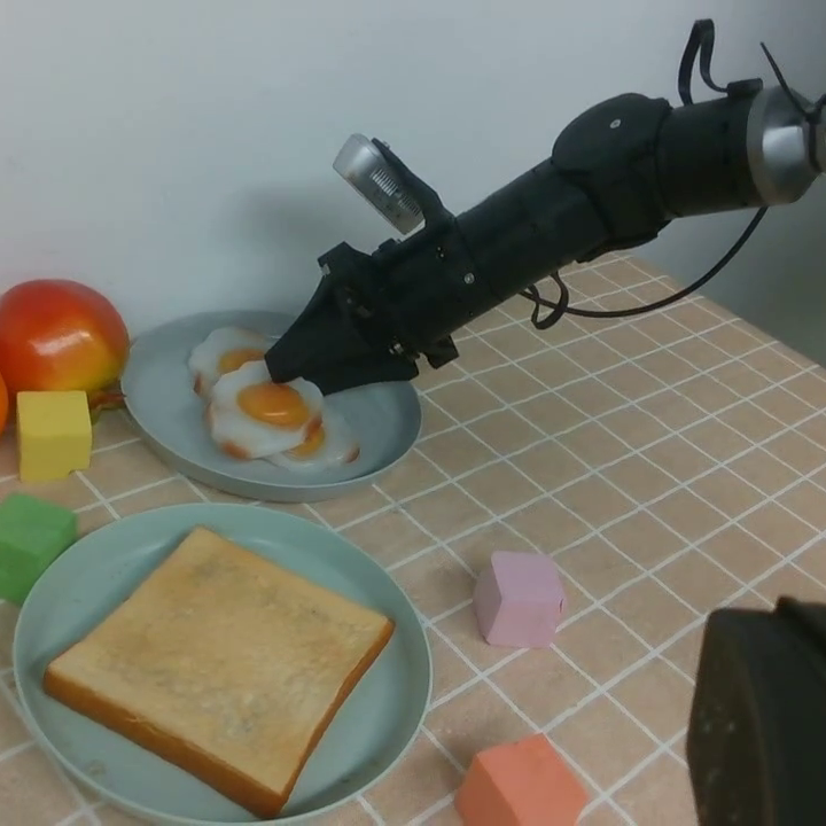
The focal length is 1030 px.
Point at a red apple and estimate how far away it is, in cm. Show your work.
Location: (59, 330)
Endpoints: (48, 389), (69, 280)
Apparent span = sqrt((69 - 48)^2 + (389 - 280)^2) = 111 px
Actual span: about 6.6 cm
Depth = focal length * actual span / apparent span = 1030 * 6.6 / 111 = 61.2 cm
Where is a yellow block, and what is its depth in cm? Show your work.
Location: (54, 420)
Endpoints: (53, 391), (56, 478)
Apparent span = sqrt((56 - 53)^2 + (478 - 391)^2) = 87 px
Actual span: about 4.9 cm
Depth = focal length * actual span / apparent span = 1030 * 4.9 / 87 = 58.0 cm
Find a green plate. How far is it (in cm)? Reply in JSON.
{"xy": [94, 575], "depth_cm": 51.4}
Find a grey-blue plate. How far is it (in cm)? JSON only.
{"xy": [380, 408], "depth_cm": 69.5}
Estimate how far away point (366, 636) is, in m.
0.483
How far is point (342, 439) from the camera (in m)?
0.664
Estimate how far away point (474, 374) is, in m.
0.804
